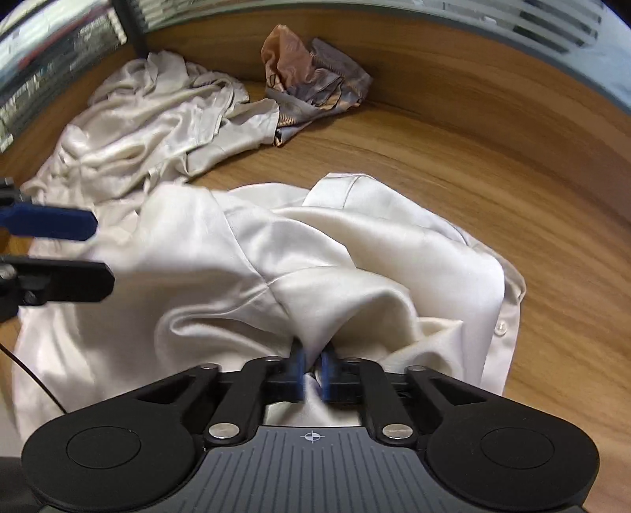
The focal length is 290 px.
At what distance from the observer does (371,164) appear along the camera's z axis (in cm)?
28.9

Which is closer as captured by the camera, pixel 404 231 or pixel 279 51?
pixel 404 231

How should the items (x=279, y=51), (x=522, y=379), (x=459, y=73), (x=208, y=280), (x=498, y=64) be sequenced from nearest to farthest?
(x=208, y=280) → (x=522, y=379) → (x=498, y=64) → (x=459, y=73) → (x=279, y=51)

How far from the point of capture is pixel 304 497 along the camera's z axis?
0.128 ft

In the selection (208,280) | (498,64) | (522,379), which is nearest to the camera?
(208,280)

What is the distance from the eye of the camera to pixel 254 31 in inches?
12.51

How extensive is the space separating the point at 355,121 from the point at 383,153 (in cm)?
6.9

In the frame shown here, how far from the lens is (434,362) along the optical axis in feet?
0.338

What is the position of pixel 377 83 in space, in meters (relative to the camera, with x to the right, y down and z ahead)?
(0.081, -0.246, 0.319)

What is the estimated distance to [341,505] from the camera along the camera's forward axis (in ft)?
0.121

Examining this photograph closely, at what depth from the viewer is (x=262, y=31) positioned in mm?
315

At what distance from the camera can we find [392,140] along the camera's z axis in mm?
305

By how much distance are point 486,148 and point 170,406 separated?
0.380 metres

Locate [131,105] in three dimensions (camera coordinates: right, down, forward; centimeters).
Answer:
(-30.2, -27.7, 35.7)

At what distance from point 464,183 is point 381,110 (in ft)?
0.502

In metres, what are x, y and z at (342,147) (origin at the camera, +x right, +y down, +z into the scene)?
(0.031, -0.139, 0.305)

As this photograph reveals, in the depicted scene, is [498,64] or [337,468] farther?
[498,64]

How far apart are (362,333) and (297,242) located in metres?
0.050

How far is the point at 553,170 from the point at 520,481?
387 millimetres

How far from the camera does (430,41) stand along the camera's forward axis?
0.760 feet

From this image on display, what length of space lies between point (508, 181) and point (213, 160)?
1.096ft

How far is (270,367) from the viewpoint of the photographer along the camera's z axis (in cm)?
9.1

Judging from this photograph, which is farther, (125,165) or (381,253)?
(125,165)
